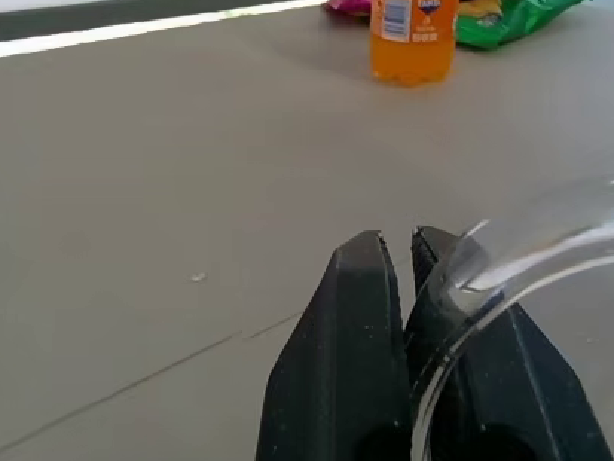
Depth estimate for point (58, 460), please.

6.8 inches or so.

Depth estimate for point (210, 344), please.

8.2 inches or so.

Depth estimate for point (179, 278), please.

9.5 inches or so.

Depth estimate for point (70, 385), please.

7.7 inches or so.

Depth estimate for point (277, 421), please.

2.5 inches or so.

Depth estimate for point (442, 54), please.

16.3 inches or so.

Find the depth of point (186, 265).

It's roughly 9.7 inches from the lens.

